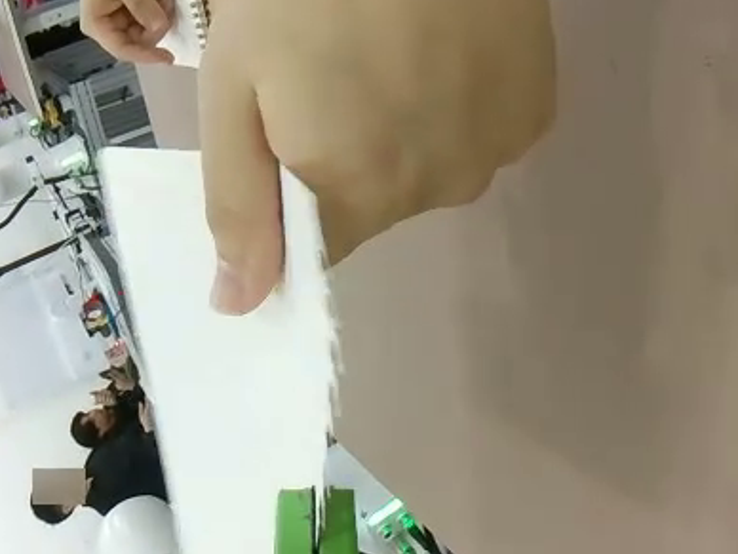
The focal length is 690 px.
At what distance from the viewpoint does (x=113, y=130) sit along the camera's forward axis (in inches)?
82.82

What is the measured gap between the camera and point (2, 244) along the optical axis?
2.607 m

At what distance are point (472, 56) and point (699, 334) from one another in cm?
13.2

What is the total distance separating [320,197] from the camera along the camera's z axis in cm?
16.6

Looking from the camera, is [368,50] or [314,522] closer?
[314,522]

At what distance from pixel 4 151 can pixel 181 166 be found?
2.300 metres

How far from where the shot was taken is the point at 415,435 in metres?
0.464

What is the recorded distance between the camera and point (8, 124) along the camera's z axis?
223.0 cm

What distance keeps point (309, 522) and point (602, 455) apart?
207 mm

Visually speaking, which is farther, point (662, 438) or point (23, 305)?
point (23, 305)

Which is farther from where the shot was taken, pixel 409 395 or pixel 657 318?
pixel 409 395

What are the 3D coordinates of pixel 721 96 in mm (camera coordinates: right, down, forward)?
(103, -55, 181)

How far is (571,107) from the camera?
0.235 meters

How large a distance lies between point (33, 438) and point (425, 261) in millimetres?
3678

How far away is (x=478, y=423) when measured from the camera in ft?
1.255

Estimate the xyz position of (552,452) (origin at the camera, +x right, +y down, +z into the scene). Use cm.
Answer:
(9.3, 8.6, 33.0)

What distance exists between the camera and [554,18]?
22.4cm
